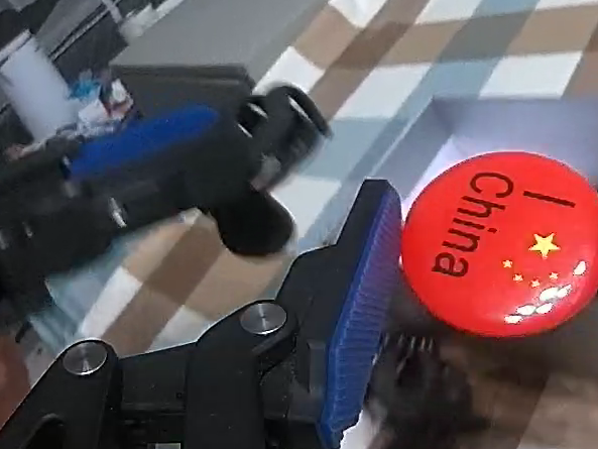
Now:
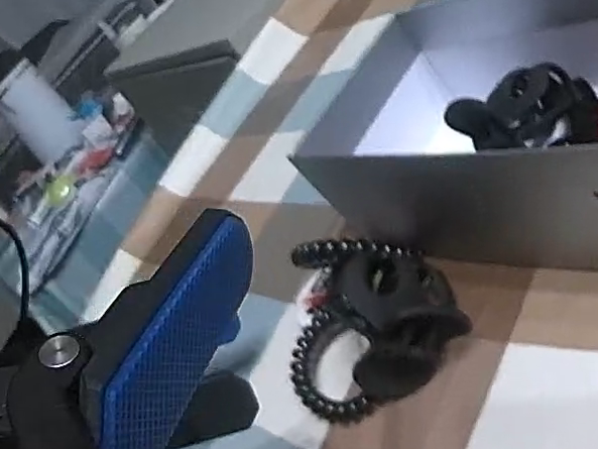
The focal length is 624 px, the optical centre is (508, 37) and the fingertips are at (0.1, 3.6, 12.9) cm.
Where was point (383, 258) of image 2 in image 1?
[410, 354]
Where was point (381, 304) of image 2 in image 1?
[403, 395]
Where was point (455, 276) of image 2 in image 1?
[472, 371]
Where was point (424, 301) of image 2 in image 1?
[442, 394]
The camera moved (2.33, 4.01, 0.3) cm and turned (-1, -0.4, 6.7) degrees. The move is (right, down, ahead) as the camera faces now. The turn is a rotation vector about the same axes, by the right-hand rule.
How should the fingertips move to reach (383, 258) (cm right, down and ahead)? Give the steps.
In image 1: (410, 354)
Lens distortion: too large to triangulate
Depth ~ 21.3 cm
Right of the camera ~ -4.5 cm
Down from the camera ~ 8.0 cm
Offset = (right, down, depth) - fingertips = (-4.5, 8.0, 21.3) - (0.1, 3.6, 12.9) = (-4.6, 4.4, 8.4) cm
Between the fingers? no
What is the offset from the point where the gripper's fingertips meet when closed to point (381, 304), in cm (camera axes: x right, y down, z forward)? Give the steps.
In image 1: (403, 395)
Lens distortion: too large to triangulate
Depth ~ 19.3 cm
Right of the camera ~ -4.3 cm
Down from the camera ~ 9.0 cm
Offset = (right, down, depth) - fingertips = (-4.3, 9.0, 19.3) - (0.1, 3.6, 12.9) = (-4.4, 5.4, 6.4) cm
Between the fingers? no
